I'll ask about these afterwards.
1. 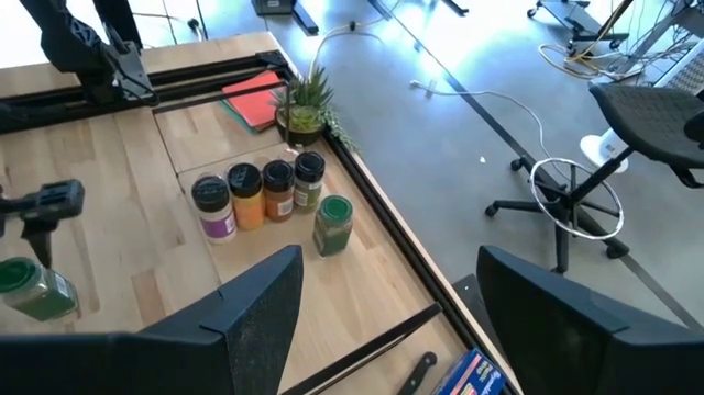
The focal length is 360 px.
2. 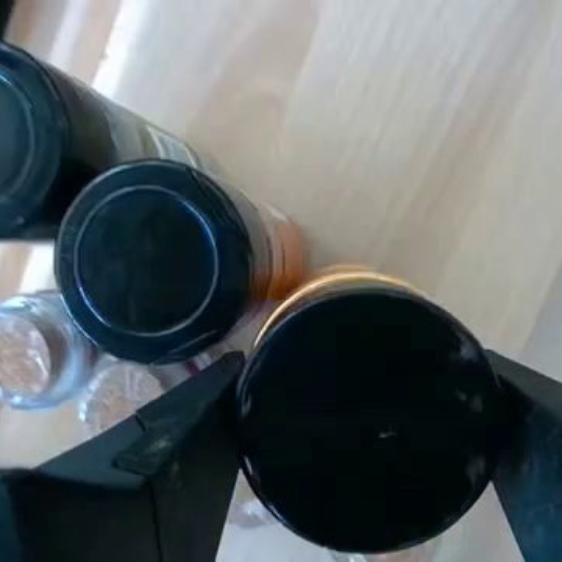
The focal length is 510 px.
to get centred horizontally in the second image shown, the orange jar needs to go left.
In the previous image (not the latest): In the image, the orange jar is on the left.
